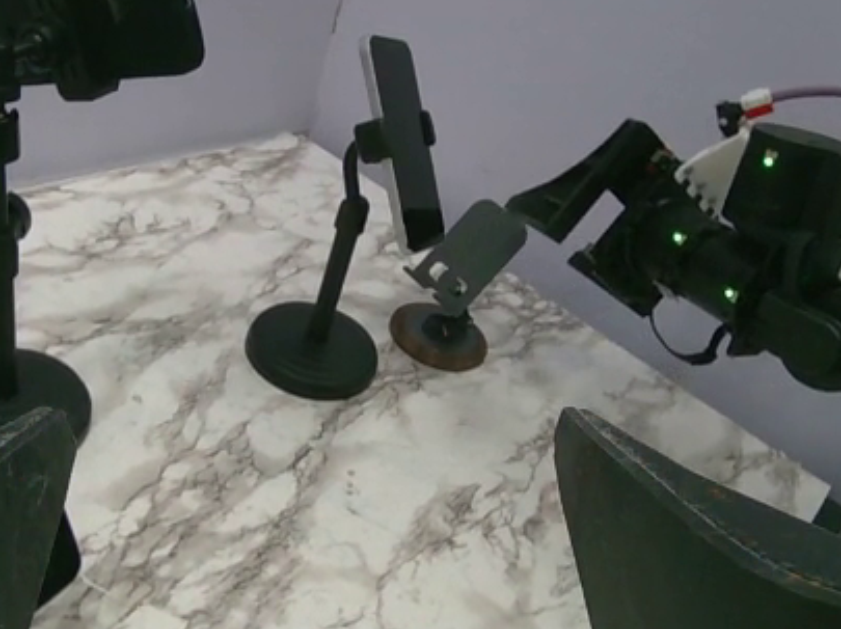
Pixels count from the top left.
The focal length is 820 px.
the phone at [387, 57] lateral offset - Right 3.2 cm
axial distance tip to the phone at [387, 57] - 40.1 cm
